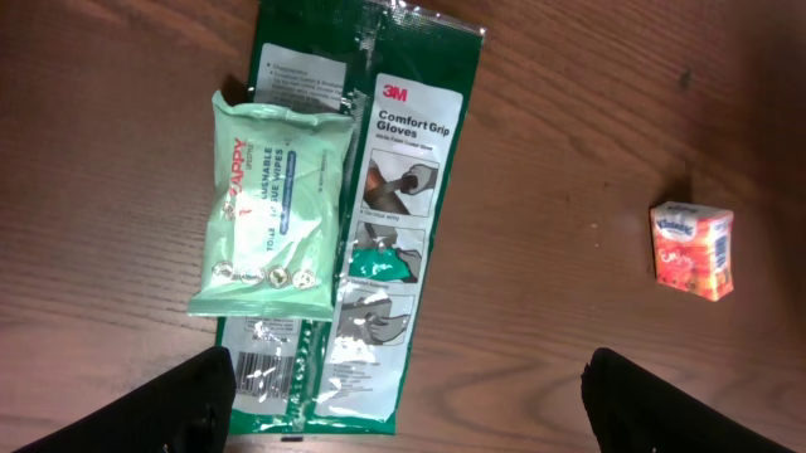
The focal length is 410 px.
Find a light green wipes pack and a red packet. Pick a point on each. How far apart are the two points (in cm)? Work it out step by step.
Light green wipes pack: pixel (281, 146), depth ≈ 22.4 cm
Red packet: pixel (693, 227), depth ≈ 31.6 cm
Difference across the image ≈ 29.6 cm
Depth difference = 31.6 - 22.4 = 9.2 cm
Total distance = sqrt(difference across the image^2 + depth difference^2) = sqrt(29.6^2 + 9.2^2) = 31.0 cm
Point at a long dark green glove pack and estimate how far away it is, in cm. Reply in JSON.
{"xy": [370, 61], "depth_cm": 25.0}
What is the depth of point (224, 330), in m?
0.262
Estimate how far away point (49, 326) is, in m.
0.243
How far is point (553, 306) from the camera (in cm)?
34.8
